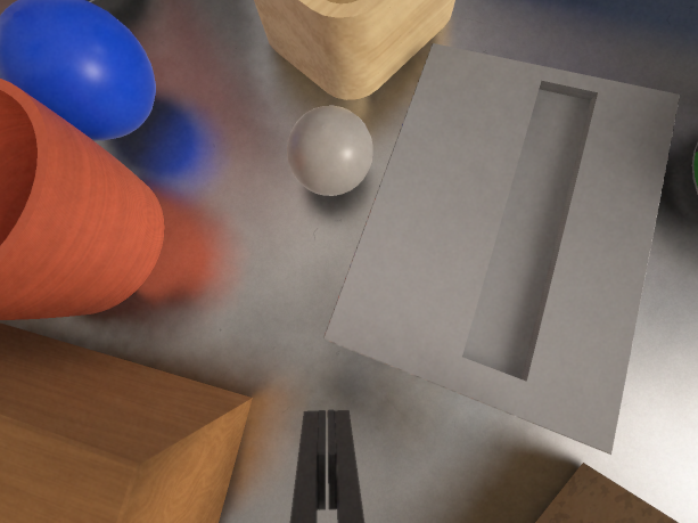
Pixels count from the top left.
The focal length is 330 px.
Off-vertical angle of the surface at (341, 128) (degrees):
69 deg
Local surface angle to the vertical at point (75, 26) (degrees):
53 deg
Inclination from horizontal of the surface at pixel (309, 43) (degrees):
90 deg
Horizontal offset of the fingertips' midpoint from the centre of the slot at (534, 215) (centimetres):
12.5 cm
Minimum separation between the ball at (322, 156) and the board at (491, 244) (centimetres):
0.8 cm
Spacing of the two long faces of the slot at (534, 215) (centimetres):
2.7 cm
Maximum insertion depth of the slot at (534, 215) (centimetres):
0.6 cm
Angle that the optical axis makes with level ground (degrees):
78 deg
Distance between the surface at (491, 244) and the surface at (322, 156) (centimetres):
8.7 cm
